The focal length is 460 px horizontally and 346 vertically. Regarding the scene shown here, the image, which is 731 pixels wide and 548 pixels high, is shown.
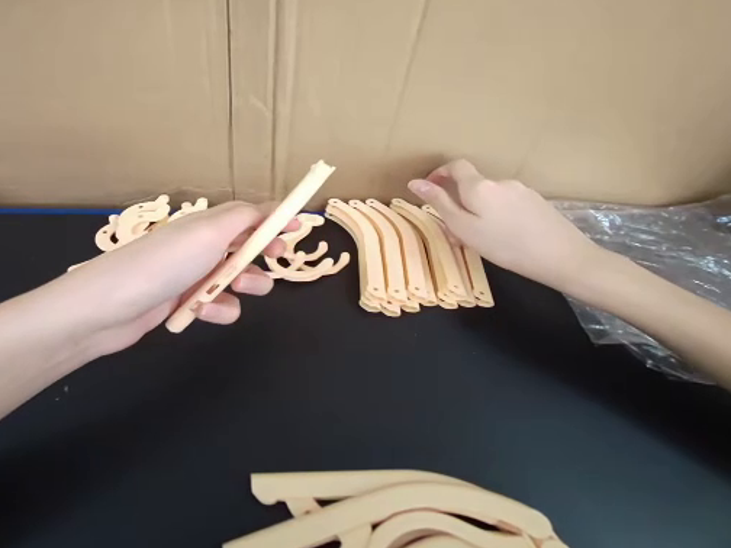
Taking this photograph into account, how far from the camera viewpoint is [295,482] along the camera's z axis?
0.25m

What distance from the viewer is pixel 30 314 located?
153 mm

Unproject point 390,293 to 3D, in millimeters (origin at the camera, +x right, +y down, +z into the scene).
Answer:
(14, 15, 333)

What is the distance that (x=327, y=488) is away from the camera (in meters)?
0.25

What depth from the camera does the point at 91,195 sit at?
0.36 meters

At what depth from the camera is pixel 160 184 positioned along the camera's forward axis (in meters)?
0.37

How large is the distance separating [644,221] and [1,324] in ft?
1.57

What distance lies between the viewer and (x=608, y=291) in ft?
0.99

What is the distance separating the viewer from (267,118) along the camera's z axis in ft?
1.02

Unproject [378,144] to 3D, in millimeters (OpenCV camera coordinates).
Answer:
(12, -132, 351)

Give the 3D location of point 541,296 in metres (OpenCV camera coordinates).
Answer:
(0.119, 0.016, 0.377)

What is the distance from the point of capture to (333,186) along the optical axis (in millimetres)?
386

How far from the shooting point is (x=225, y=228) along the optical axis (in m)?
0.20
